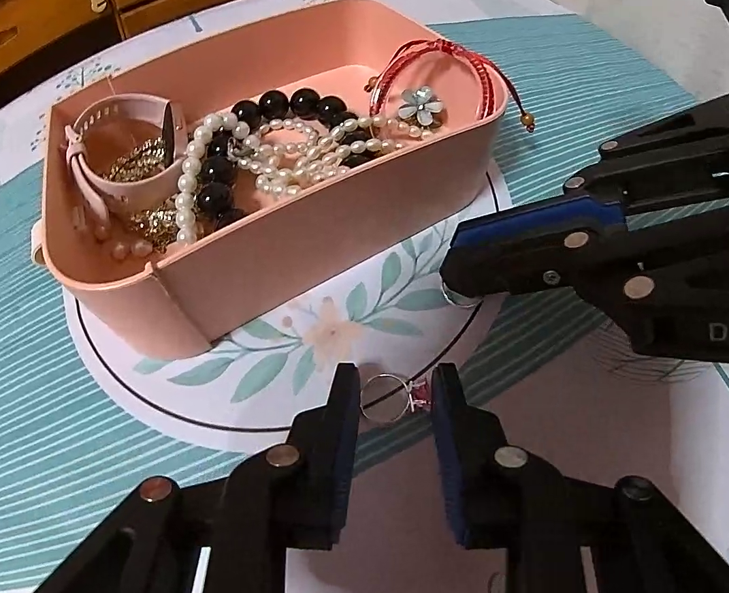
How far is the spot at pixel column 258, row 32 from me, looking through this camera?
Answer:
About 17.8 centimetres
How far does the spot at pixel column 303, row 321 lie from the point of view of this shot?
Answer:
About 14.5 centimetres
Identify whichever of the spot at pixel column 345, row 9 and the spot at pixel column 638, row 172 lies farther from the camera.
Answer:
The spot at pixel column 345, row 9
Check whether the distance from the camera to the spot at pixel column 50, row 317 exceeds 12 centimetres.
Answer:
Yes
What's the distance to the spot at pixel column 663, row 290 from the camera position?
Answer:
About 7.2 centimetres
Determine whether the spot at pixel column 540, row 69 is located at a distance greater than 10 centimetres from the camera.
Answer:
Yes
